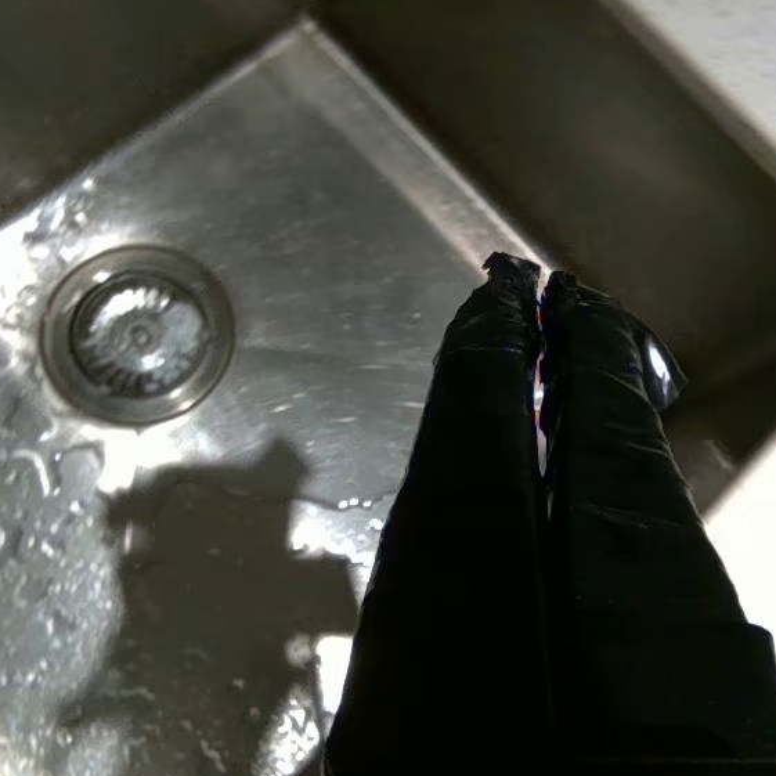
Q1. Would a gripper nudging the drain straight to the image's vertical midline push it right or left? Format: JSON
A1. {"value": "right"}

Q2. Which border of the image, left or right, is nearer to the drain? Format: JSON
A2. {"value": "left"}

